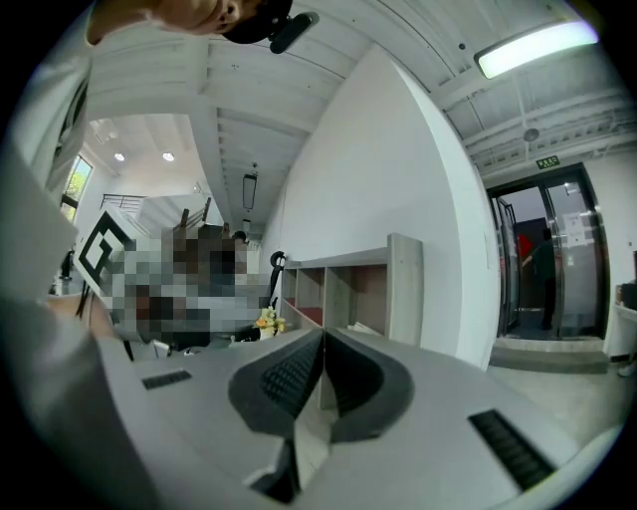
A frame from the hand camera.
Determine whether the point at 263,228 or the point at 226,141 is closer to the camera. Reply in plain English.
The point at 226,141, it seems.

Depth of the point at 220,159 from the viewer? (in metres) Reply in plain English.
Roughly 1.82 m.

I'd like the distance from the camera to the point at 302,136. (in metres) Reply in plain English.
The point at 302,136 sits about 1.58 m away.

distance camera the point at 416,166
(in metres) Reply in plain English.
Looks like 0.34 m.

Seen from the camera, which is farther off, the point at 446,269 or the point at 321,174? Reply in plain English.
My answer is the point at 321,174.

Kindly provide the distance between the point at 446,269 and the point at 416,166. (in metres) Reply in plain English.
0.28 m

